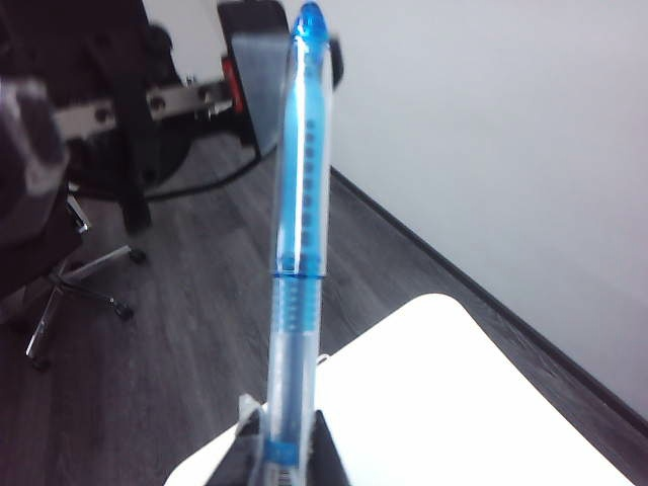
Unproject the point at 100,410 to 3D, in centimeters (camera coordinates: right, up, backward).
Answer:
(-89.7, -66.2, -181.3)

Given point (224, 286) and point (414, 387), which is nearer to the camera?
point (414, 387)

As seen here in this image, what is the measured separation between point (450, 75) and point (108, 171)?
953 millimetres

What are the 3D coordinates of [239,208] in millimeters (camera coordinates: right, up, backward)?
(-508, 189, -2584)

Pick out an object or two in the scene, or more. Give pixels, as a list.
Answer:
- slim clear-and-blue plastic pen (296, 254)

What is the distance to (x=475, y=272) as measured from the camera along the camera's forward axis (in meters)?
1.435

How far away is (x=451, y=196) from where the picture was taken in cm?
130.8

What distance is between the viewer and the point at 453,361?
58.6cm

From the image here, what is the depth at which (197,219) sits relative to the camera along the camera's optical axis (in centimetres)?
266.9

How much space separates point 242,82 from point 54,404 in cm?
221.2

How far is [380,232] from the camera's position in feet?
6.401

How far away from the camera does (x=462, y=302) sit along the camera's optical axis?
1531 millimetres

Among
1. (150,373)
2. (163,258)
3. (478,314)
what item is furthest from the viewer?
(163,258)

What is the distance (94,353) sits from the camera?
2086 millimetres

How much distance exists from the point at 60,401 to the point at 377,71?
1824 mm

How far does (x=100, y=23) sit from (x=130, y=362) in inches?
79.19

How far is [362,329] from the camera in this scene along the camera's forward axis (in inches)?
63.00

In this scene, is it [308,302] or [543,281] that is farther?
[543,281]
